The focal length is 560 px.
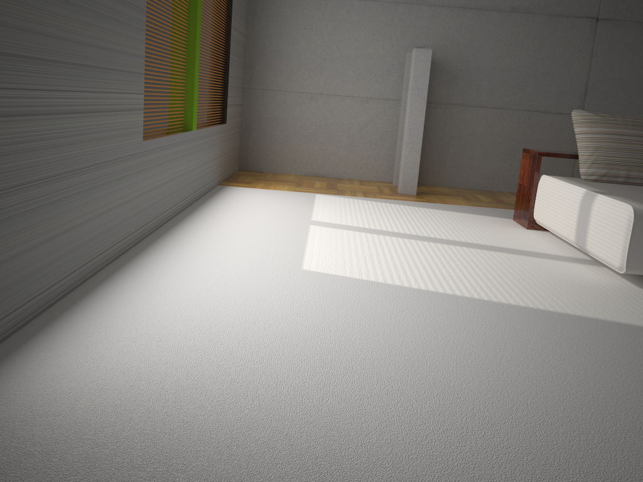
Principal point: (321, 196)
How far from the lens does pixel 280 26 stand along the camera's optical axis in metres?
7.14

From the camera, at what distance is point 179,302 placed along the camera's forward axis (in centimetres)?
267

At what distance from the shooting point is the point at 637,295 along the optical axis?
3.38 m

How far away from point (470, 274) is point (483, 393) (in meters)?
1.54

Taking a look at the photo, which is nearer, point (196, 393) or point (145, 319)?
point (196, 393)

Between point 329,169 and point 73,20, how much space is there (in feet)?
16.8

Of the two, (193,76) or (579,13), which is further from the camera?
(579,13)

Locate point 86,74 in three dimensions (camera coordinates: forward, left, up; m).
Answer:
(2.67, 1.13, 0.58)

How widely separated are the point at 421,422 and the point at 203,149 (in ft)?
12.8

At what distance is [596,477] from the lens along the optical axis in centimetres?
161

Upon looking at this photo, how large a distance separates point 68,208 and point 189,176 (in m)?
2.22

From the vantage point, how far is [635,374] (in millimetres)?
2298

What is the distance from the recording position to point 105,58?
2859 mm

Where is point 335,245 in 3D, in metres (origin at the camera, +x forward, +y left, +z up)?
(3.96, -0.10, -0.35)

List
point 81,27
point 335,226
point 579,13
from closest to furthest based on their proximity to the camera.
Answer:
point 81,27 < point 335,226 < point 579,13

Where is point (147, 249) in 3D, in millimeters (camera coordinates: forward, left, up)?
(3502, 1095, -334)

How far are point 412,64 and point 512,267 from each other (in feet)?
10.5

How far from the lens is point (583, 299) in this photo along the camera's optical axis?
3.22m

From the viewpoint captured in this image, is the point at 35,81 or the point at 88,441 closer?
the point at 88,441

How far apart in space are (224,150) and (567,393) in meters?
4.85

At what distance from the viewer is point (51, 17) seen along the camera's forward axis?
90.5 inches

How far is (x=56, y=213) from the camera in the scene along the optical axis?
2481 millimetres

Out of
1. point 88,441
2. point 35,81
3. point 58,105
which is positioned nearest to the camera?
point 88,441
